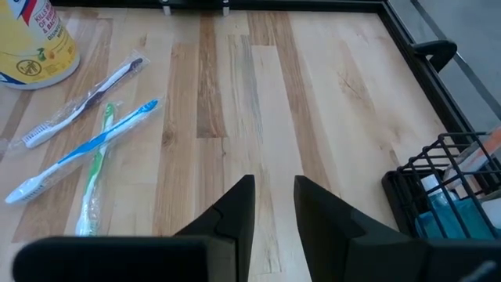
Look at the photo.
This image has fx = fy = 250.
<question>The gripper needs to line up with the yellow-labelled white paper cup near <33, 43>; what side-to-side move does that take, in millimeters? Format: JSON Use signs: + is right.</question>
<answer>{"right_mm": -274}</answer>
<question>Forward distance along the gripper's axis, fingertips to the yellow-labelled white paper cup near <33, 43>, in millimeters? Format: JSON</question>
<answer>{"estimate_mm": 231}</answer>
